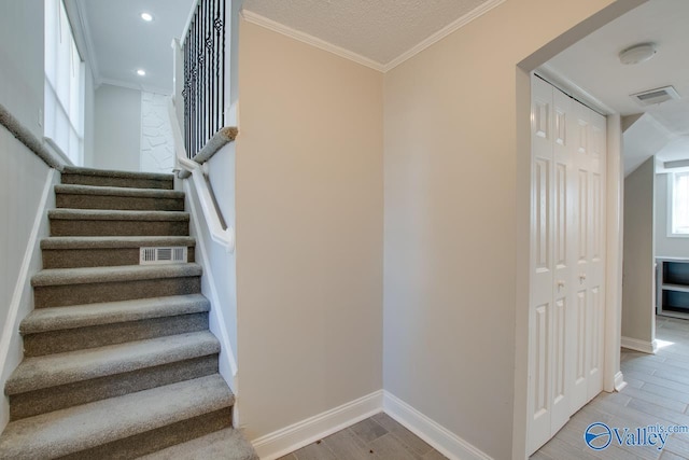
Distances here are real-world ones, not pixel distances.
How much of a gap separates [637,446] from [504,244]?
158 cm

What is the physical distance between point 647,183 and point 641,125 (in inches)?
37.4

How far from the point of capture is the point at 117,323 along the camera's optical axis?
1.67 m

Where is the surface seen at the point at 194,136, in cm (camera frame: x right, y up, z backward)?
(-128, 80, -261)

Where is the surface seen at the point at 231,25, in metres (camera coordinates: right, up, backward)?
(-0.58, 1.06, -1.58)

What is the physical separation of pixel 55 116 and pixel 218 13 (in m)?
2.18

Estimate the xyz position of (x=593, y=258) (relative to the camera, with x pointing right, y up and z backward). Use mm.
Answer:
(1781, -200, -2186)

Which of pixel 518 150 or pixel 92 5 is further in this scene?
pixel 92 5

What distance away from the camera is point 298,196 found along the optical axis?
1729mm

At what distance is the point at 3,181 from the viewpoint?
4.39ft

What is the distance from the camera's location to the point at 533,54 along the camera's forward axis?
130cm

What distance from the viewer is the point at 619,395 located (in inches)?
90.4

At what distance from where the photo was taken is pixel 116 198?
96.2 inches

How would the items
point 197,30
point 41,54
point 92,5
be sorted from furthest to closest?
1. point 92,5
2. point 197,30
3. point 41,54

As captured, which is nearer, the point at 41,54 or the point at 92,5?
the point at 41,54

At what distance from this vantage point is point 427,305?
69.8 inches

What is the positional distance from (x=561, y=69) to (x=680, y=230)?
16.1ft

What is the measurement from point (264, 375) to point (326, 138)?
137 cm

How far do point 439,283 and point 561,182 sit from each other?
99 centimetres

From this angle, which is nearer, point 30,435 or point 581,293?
point 30,435

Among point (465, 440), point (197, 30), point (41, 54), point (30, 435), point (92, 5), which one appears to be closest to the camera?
point (30, 435)

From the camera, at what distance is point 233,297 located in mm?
1556

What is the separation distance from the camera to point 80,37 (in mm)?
3518
